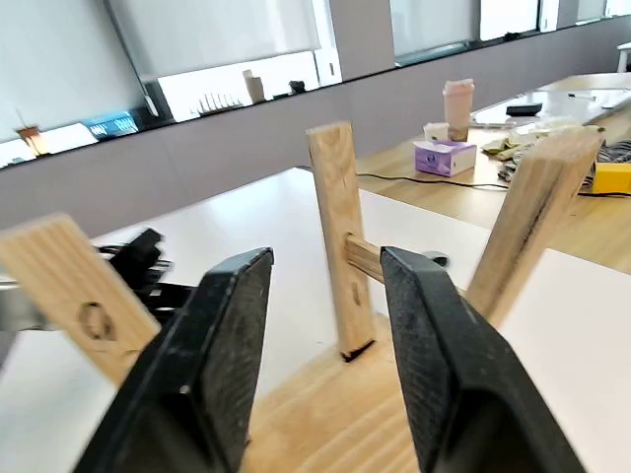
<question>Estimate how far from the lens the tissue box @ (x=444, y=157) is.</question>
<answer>756 mm</answer>
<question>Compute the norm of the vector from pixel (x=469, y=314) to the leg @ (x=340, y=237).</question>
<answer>167 mm</answer>
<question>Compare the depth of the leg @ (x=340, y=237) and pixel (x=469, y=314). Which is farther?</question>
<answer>the leg @ (x=340, y=237)</answer>
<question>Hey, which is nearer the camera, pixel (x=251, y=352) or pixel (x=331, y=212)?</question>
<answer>pixel (x=251, y=352)</answer>
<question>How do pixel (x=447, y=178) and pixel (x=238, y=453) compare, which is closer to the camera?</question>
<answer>pixel (x=238, y=453)</answer>
